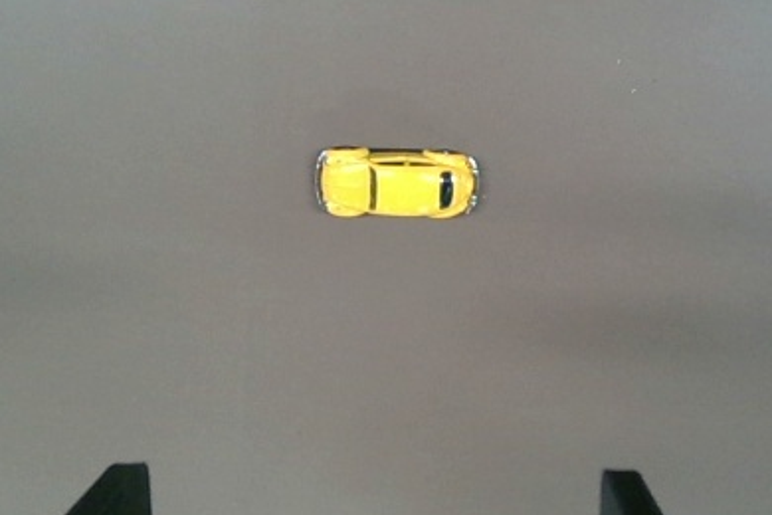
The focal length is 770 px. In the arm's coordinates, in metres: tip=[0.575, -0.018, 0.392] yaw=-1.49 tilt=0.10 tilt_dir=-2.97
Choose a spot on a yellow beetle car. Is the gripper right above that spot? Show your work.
Yellow beetle car: at (390, 183)
Going straight down, the gripper lands at: (405, 183)
Error right in the image ≈ -0.010 m
Error up in the image ≈ 0.001 m
Image right, in the arm's axes = (cos(yaw), sin(yaw)) = (cos(-1.49), sin(-1.49)) = (0.081, -0.997)
Image up, in the arm's axes = (-sin(yaw), cos(yaw)) = (0.997, 0.081)
Move = error right × image right + error up × image up = -0.010 × (0.081, -0.997) + 0.001 × (0.997, 0.081) = (0.000, 0.010) m
New position = tip + move = (0.575, -0.018) + (0.000, 0.010) = (0.575, -0.008) m
Distance to move = √(0.000² + 0.010²) = 0.010 m
Lined up (within 0.02 m)? 0.010 < 0.02, so yes
